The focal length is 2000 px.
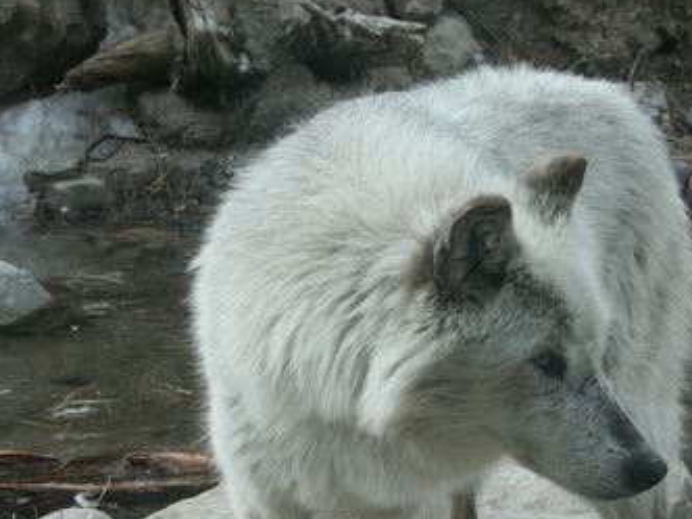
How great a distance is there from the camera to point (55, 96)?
1272 cm

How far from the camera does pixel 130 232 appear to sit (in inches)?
461

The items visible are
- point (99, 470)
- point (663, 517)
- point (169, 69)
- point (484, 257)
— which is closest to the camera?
point (484, 257)

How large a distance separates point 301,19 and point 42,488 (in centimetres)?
537

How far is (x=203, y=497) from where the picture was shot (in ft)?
21.9

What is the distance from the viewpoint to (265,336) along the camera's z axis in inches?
183

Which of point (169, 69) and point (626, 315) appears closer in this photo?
point (626, 315)

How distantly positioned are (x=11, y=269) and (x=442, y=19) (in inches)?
166

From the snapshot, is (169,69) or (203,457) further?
(169,69)

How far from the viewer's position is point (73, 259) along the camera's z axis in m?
11.2

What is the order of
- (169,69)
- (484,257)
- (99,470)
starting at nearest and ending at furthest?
(484,257) < (99,470) < (169,69)

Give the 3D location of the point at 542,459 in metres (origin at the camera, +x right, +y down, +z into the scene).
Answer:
(0.45, 0.45, 4.55)

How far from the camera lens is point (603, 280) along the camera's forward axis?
212 inches

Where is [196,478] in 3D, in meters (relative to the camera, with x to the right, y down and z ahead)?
(-0.58, 0.85, 7.77)

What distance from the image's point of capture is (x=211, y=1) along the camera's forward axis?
12581 mm

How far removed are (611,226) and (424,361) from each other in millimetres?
1332

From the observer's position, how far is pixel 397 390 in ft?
14.5

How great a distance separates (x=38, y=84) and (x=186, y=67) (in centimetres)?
115

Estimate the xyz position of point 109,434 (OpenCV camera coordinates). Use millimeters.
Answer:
(-1043, 772, 8806)

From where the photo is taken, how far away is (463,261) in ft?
14.2

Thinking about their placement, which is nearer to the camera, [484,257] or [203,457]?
[484,257]

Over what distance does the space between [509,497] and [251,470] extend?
197 centimetres

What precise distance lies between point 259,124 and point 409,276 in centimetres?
819
